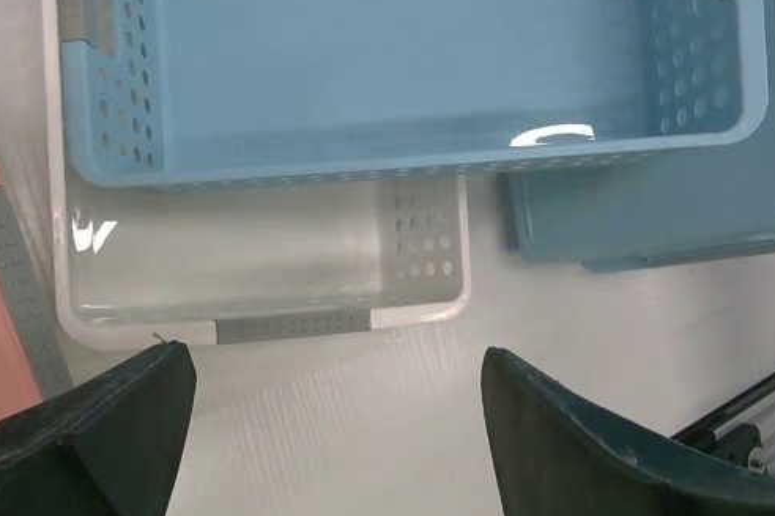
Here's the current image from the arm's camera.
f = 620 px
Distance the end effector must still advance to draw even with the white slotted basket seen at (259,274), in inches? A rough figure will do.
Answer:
6 in
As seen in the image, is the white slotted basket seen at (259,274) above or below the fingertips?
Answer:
above
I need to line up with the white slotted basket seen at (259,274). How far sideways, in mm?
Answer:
left: 54 mm
